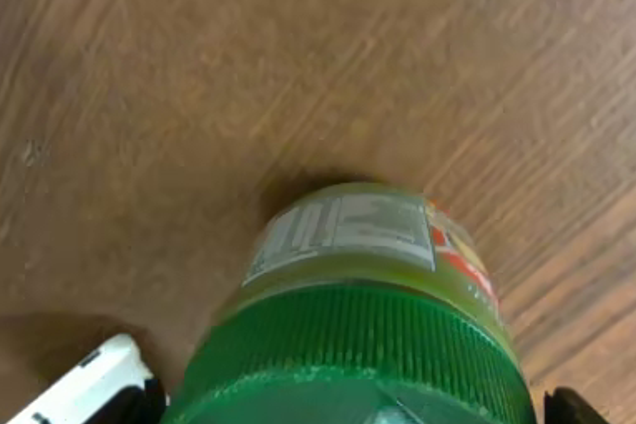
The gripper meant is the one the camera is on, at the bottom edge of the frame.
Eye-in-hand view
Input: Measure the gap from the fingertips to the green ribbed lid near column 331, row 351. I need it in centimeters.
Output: 2.6 centimeters, roughly.
